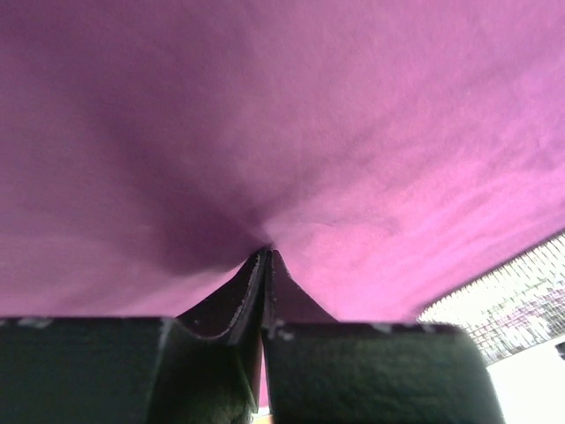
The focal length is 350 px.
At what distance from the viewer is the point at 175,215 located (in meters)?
0.11

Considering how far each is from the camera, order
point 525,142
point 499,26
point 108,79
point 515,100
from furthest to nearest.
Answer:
point 525,142, point 515,100, point 499,26, point 108,79

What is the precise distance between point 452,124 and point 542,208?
158 millimetres

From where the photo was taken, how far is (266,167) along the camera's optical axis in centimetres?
11.0

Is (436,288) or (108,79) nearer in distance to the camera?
(108,79)

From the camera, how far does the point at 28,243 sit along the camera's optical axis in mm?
103

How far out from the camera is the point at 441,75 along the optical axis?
10.3 centimetres

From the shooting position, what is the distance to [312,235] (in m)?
0.15

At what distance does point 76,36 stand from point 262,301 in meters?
0.08

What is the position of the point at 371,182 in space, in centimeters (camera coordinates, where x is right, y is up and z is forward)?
(3.6, 1.2, 13.5)

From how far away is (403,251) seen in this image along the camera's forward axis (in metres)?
0.20

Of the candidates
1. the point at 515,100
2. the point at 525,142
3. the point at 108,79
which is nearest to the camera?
the point at 108,79

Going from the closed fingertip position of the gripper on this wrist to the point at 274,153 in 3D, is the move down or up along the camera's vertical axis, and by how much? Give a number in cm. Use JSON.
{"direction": "up", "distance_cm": 3.6}

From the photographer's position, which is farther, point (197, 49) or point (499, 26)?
point (499, 26)

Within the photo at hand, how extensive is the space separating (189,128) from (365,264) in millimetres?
139

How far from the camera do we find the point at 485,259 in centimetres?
28.1

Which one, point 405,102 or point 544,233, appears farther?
point 544,233

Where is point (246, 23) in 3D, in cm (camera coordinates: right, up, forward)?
(-0.7, 4.1, 7.3)

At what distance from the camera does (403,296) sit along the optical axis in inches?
11.13

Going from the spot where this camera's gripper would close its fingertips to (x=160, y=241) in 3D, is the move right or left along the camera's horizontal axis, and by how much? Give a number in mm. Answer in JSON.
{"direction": "left", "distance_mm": 37}

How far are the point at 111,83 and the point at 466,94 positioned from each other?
10.6cm

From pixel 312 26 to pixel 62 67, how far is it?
0.176 feet

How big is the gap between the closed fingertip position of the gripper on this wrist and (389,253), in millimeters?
81

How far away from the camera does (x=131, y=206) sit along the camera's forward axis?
0.10m

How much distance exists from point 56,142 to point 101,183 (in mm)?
16

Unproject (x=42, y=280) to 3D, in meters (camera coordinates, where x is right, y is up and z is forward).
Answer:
(-0.082, -0.023, 0.118)

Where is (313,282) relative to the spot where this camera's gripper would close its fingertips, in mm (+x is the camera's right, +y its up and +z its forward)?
(24, -21, 44)
